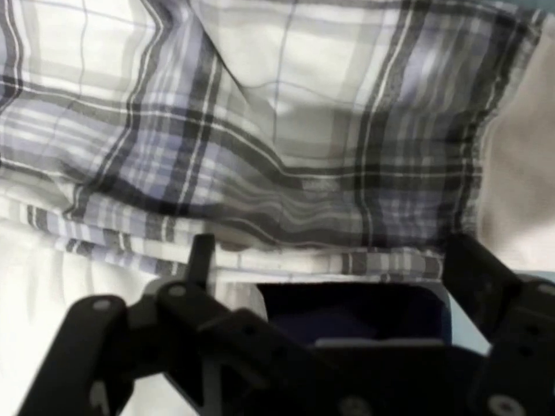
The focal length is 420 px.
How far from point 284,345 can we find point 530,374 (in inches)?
1.78

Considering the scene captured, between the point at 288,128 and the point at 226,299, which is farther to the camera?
the point at 288,128

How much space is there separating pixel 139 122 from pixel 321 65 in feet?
0.32

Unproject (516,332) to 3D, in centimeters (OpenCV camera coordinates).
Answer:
(5.1, 2.7, 9.4)

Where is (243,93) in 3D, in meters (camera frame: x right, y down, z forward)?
(-0.018, -0.060, 0.221)

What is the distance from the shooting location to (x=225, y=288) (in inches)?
7.65

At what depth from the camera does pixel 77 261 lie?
196mm

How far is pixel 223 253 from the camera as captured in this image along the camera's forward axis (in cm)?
18.3

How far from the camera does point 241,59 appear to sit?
211mm

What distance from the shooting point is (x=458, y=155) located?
227 millimetres

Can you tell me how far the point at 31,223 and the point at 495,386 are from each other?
203mm

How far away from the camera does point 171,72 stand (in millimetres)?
214

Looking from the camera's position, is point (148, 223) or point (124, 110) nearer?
point (148, 223)

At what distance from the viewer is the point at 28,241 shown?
0.20m

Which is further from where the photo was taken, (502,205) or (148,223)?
(502,205)

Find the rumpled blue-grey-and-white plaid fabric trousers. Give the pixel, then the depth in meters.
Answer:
(228, 127), 0.207 meters

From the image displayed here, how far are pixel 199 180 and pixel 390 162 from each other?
0.10 metres

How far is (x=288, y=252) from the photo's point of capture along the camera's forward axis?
0.19 metres
